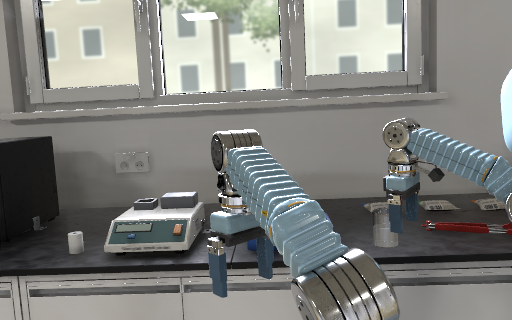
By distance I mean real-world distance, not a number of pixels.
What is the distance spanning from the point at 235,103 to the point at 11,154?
2.735 ft

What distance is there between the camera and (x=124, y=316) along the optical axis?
3.962 feet

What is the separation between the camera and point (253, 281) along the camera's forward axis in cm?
118.2

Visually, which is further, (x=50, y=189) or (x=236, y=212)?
(x=50, y=189)

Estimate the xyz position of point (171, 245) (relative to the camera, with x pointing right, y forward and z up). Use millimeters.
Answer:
(-234, 1221, -237)

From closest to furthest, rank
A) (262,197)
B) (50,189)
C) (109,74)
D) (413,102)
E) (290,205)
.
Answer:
(290,205) < (262,197) < (50,189) < (413,102) < (109,74)

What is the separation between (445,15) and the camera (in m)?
1.79

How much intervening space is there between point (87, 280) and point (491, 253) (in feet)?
3.51

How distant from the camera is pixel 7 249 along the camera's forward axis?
1.37 meters

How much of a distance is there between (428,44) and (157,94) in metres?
1.20

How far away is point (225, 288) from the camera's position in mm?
717

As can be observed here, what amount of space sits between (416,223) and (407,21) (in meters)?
0.91

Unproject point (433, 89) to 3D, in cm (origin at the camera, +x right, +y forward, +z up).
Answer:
(75.2, 186.4, 29.9)

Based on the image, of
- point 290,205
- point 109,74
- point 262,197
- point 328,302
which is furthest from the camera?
point 109,74

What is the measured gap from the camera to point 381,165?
1871 mm

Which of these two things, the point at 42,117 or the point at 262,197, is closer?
the point at 262,197

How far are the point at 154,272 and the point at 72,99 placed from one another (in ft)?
3.60

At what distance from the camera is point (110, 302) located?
3.952ft

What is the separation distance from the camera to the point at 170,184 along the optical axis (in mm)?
1917

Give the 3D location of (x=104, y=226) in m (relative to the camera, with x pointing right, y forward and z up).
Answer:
(-0.550, 1.597, -0.241)

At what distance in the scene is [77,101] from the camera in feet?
6.42

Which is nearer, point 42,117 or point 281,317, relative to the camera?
point 281,317

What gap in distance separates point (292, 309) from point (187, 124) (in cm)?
97.4
